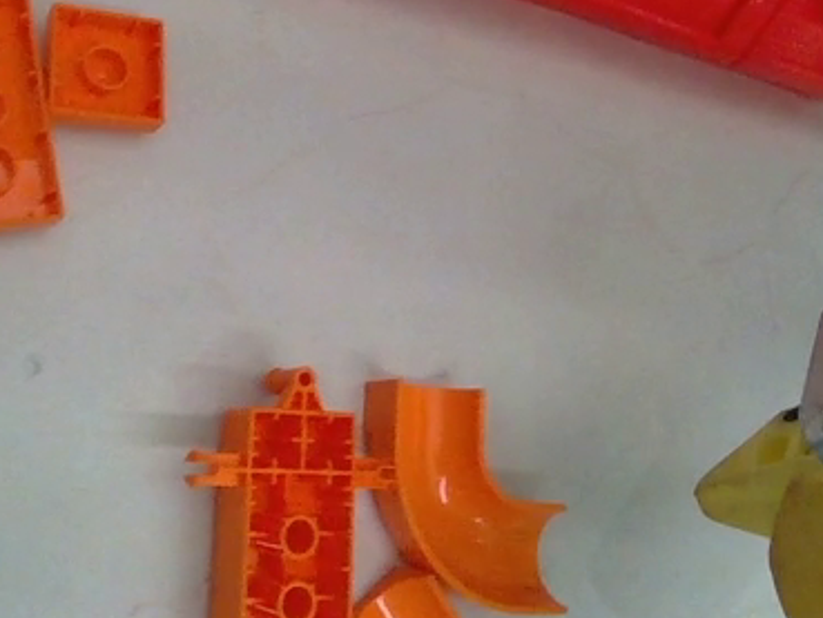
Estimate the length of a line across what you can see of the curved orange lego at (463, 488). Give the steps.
True size ≈ 5.8 cm
Edges: (462, 392), (466, 597)
Apparent size = √((466 - 462)² + (597 - 392)²) = 205 px
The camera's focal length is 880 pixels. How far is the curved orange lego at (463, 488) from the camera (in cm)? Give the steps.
Distance = focal length · true size / apparent size = 880 · 5.8 / 205 = 24.9 cm
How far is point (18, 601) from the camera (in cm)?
21.1
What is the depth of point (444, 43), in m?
0.317
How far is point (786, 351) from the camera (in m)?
0.364
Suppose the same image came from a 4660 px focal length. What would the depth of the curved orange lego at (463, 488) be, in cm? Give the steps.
Distance = focal length · true size / apparent size = 4660 · 5.8 / 205 = 131.8 cm
